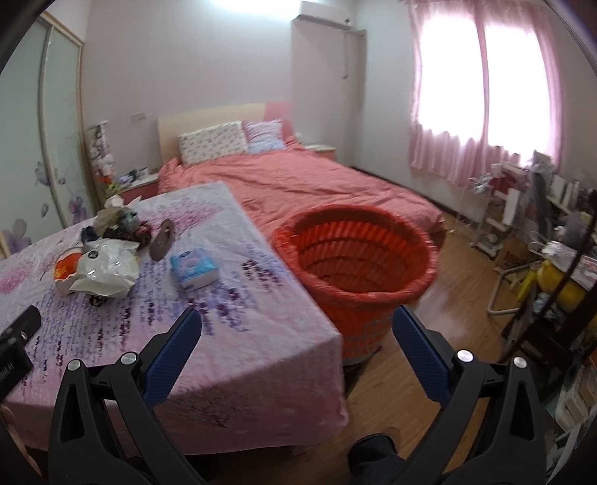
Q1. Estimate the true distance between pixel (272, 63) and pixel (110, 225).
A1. Around 2.65 metres, point to point.

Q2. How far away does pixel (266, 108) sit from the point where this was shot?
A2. It's 2.24 metres away.

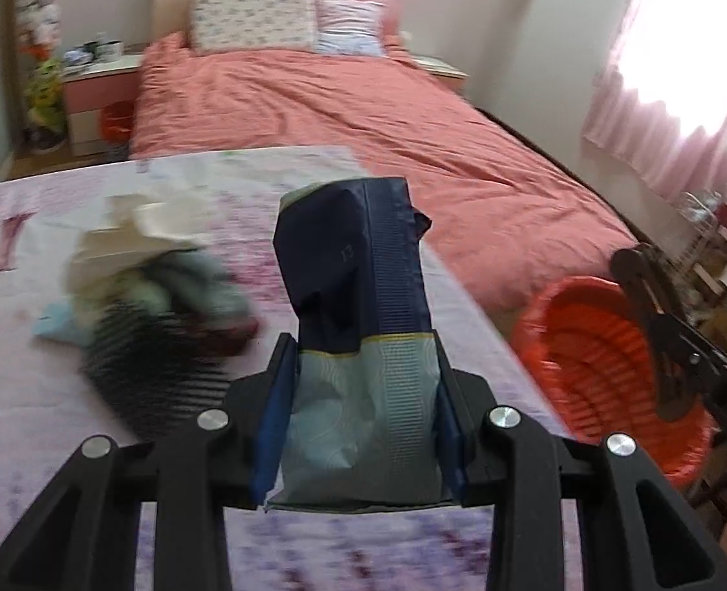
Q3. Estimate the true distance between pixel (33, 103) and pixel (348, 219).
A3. Around 2.33 metres, point to point.

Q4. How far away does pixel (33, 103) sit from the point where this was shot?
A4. It's 1.36 metres away.

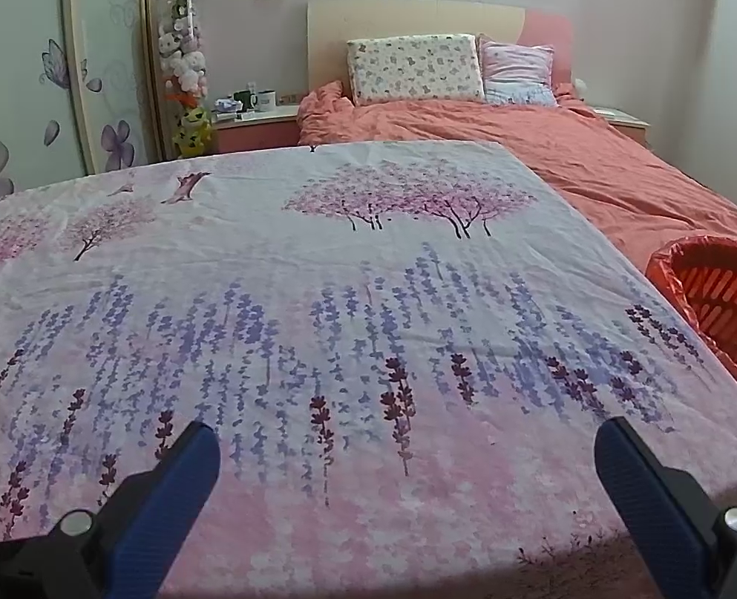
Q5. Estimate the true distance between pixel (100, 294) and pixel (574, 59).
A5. Around 2.84 metres, point to point.

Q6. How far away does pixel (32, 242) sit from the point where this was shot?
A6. It's 0.42 metres away.

